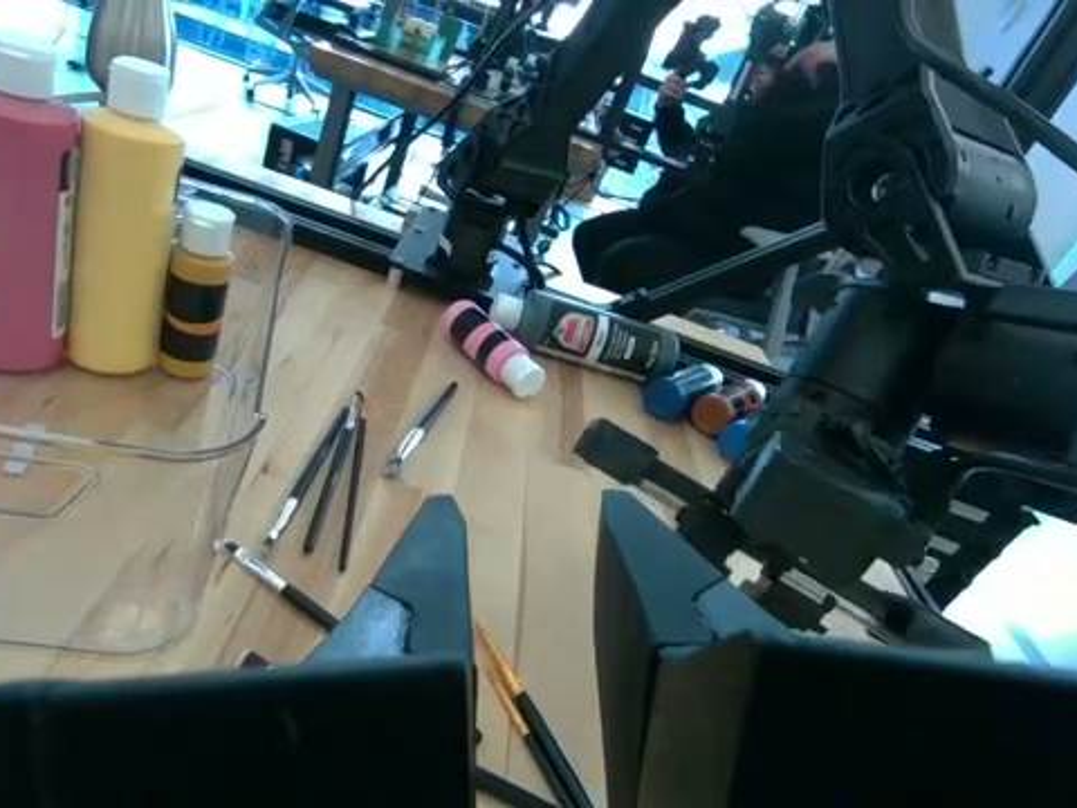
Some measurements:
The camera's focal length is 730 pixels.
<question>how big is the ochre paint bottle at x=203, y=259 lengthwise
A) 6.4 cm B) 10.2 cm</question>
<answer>B)</answer>
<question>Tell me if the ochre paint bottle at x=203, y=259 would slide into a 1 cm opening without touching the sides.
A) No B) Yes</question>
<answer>A)</answer>
